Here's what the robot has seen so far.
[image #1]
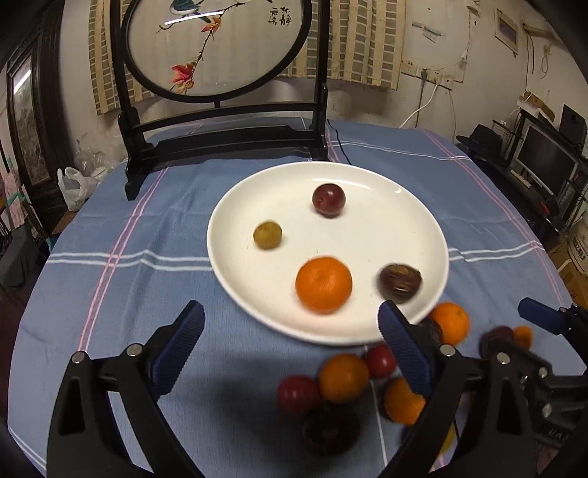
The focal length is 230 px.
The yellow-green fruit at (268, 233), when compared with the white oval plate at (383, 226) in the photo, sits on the left.
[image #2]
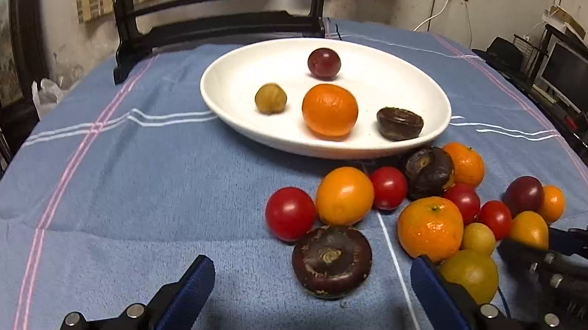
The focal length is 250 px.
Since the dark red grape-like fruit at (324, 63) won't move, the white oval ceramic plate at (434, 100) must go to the left in the image to meet it.
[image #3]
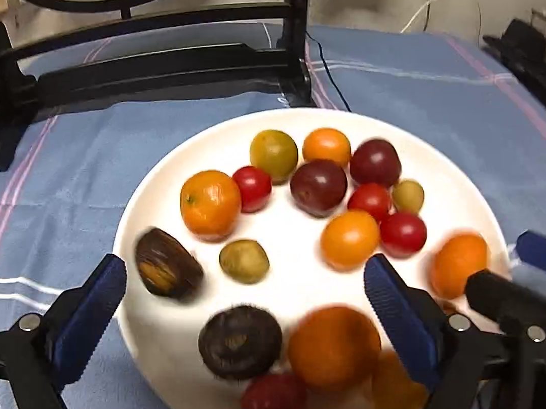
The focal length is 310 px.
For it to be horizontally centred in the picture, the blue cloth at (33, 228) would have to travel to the right.
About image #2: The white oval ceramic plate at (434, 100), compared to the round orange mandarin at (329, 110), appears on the right side in the image.
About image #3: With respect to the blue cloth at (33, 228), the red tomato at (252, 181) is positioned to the right in the frame.
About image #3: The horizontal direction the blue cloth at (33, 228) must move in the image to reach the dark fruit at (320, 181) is right.
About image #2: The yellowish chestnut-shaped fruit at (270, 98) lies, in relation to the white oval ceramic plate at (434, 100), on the left side of it in the image.
